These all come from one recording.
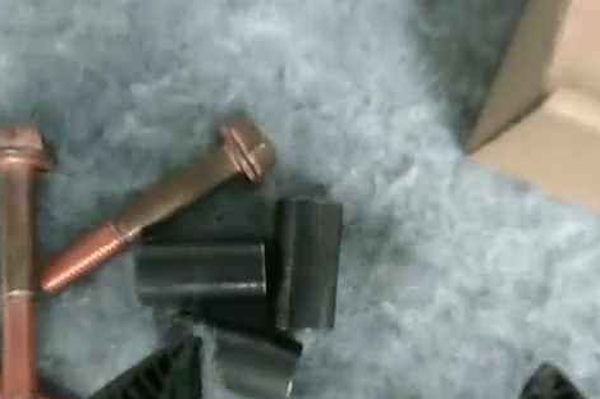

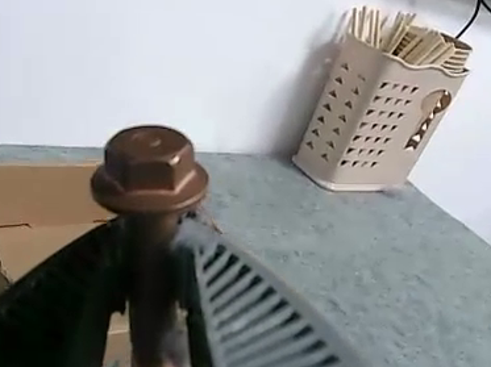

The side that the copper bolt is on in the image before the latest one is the left.
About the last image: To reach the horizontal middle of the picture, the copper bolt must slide right.
